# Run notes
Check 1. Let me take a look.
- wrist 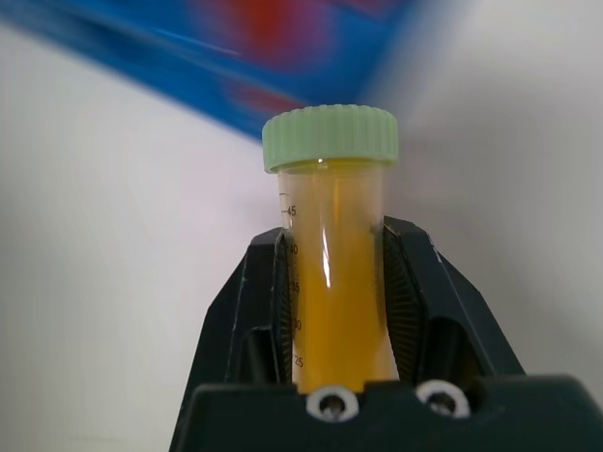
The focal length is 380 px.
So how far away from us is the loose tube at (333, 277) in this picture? roughly 0.088 m
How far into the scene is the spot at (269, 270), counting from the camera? roughly 0.078 m
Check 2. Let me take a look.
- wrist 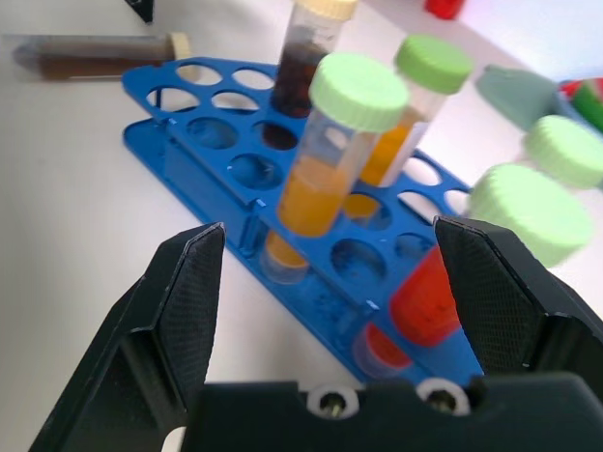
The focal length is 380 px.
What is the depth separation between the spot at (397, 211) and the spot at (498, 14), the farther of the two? roughly 0.415 m
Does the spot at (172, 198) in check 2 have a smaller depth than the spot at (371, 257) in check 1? no
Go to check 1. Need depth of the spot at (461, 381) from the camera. roughly 0.063 m
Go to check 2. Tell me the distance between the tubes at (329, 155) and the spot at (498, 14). roughly 0.659 m
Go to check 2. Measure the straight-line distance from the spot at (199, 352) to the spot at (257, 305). roughly 0.122 m
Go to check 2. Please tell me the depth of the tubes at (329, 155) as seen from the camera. roughly 0.146 m
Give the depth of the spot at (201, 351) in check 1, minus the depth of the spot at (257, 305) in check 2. -0.138 m
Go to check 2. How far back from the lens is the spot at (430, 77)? roughly 0.171 m
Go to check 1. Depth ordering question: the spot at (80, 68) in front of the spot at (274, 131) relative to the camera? no
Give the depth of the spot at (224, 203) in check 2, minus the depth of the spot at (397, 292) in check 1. 0.118 m
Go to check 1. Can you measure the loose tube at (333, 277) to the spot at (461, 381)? roughly 0.034 m
